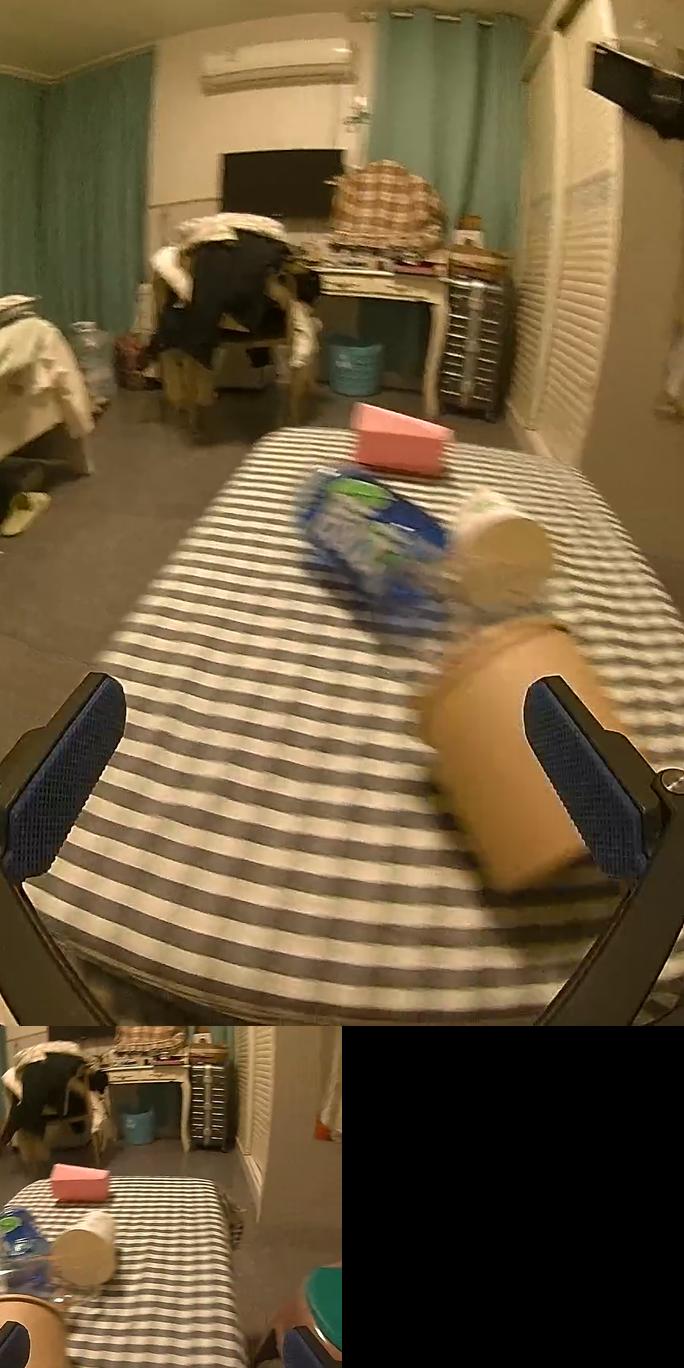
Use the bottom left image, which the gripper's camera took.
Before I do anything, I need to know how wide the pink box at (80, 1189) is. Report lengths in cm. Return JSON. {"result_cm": 6.3}
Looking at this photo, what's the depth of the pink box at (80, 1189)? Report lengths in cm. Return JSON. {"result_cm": 50.4}
